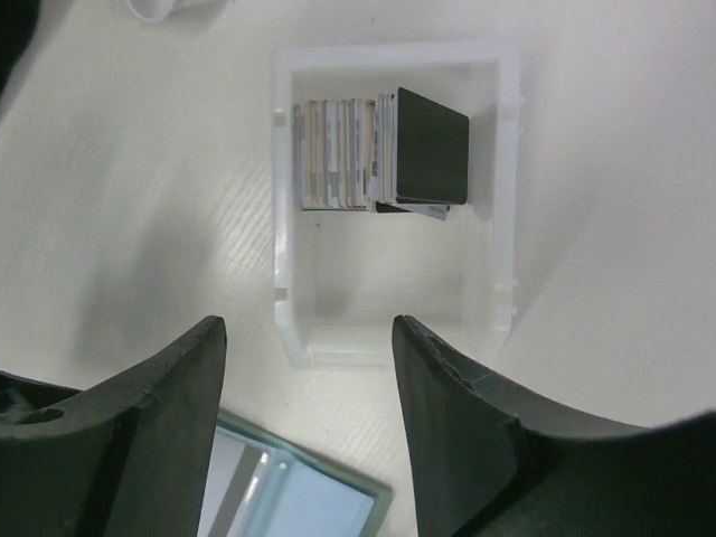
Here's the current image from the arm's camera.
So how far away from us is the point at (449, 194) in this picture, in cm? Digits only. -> 26.6
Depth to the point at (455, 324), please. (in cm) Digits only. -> 32.6
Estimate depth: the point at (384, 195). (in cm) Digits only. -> 24.6
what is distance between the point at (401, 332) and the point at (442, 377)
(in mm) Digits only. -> 42
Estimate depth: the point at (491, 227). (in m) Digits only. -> 0.318
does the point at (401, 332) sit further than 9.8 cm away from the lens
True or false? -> true
